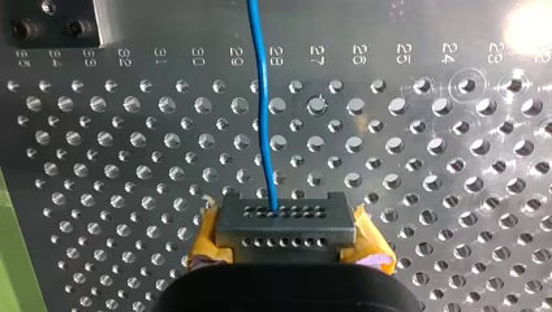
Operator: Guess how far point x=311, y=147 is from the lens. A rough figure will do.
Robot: 21 centimeters.
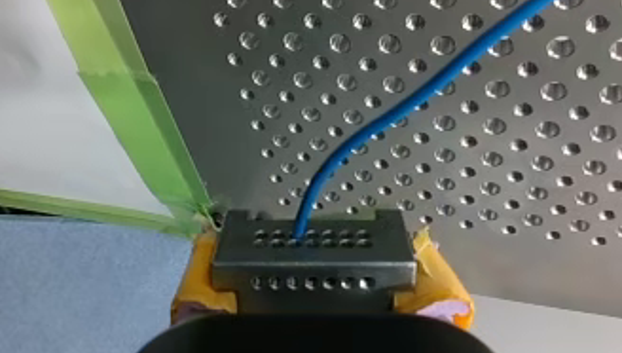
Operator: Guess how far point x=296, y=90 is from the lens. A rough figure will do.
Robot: 26 centimeters.
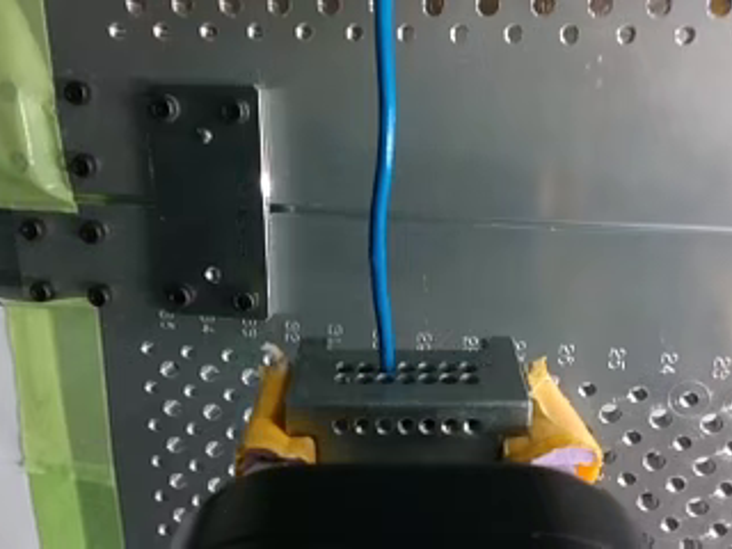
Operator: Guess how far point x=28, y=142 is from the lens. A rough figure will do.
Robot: 31 centimeters.
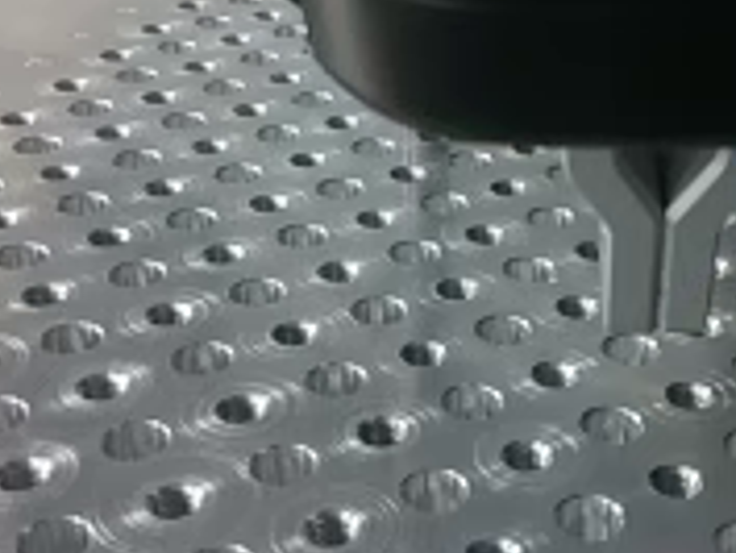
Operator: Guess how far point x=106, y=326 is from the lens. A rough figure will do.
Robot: 20 centimeters.
